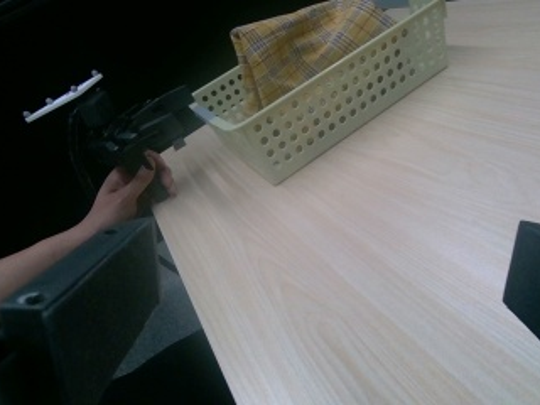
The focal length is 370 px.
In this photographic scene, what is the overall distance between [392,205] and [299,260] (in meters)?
0.089

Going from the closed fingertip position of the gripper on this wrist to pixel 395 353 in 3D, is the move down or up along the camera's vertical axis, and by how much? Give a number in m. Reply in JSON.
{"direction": "down", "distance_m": 0.080}

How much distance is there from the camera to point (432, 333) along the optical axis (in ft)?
0.671

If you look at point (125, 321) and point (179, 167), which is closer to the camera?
point (125, 321)

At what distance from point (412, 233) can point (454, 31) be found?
397 mm

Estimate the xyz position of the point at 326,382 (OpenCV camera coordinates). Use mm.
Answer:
(33, 105, 212)

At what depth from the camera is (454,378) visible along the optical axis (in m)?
0.182

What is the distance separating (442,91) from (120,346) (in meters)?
0.419

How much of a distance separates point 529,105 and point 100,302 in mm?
377

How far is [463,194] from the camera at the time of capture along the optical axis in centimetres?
27.1

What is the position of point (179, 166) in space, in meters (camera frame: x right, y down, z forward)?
(-0.137, -0.055, 0.572)

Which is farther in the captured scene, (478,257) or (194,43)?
(194,43)

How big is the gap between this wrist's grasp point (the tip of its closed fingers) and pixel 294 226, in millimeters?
223

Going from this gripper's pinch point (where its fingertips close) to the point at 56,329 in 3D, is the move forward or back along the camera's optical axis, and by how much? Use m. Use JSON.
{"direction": "back", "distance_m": 0.052}

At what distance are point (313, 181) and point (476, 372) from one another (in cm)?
23.3

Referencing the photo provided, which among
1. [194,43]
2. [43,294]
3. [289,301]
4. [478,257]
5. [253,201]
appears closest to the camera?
[43,294]

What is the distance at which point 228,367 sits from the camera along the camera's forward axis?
25.2 cm

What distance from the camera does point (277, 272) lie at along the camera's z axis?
11.80 inches

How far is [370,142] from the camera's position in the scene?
0.384m

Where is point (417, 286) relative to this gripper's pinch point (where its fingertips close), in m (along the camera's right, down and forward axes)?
(0.079, 0.048, 0.120)

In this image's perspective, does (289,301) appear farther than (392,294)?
Yes

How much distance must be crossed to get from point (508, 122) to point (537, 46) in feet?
0.490

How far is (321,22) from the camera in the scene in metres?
0.420

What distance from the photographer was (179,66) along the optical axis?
1.142 metres

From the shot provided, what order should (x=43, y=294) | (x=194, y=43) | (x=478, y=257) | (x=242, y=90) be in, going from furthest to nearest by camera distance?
1. (x=194, y=43)
2. (x=242, y=90)
3. (x=478, y=257)
4. (x=43, y=294)

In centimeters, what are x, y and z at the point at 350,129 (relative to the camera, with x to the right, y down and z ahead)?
(9.1, -8.3, 40.9)

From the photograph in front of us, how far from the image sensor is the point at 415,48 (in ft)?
1.318
